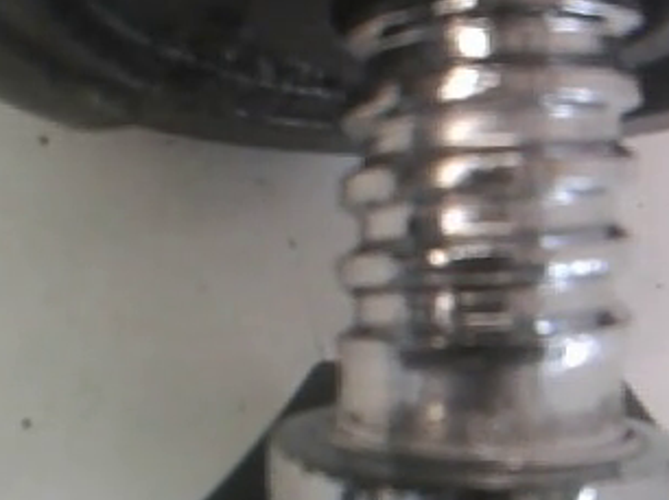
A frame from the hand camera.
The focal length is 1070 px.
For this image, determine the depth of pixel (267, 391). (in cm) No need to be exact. Around 15 centimeters.
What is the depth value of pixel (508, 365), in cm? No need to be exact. Around 8 centimeters.
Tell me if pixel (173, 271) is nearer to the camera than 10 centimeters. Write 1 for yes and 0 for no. 0
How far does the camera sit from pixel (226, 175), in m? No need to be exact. Around 0.14 meters.
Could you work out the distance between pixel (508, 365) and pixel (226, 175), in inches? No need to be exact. Around 3 inches.
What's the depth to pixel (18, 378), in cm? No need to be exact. Around 14 centimeters.
